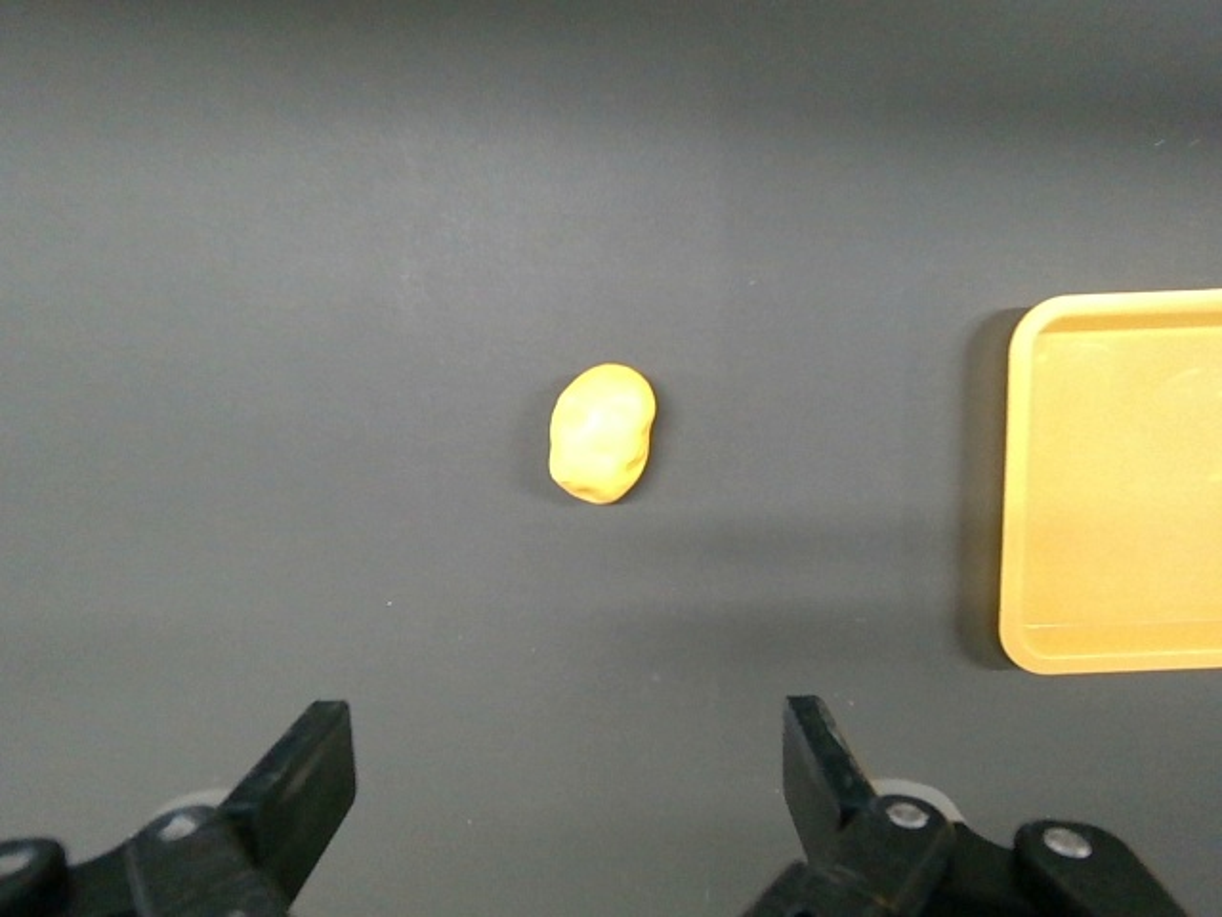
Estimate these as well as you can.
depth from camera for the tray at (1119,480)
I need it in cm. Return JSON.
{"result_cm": 52.4}
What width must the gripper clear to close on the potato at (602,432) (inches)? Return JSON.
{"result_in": 2.7}
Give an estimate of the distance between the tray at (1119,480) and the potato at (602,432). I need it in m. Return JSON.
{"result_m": 0.374}
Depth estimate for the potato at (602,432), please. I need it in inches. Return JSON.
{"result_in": 18.5}
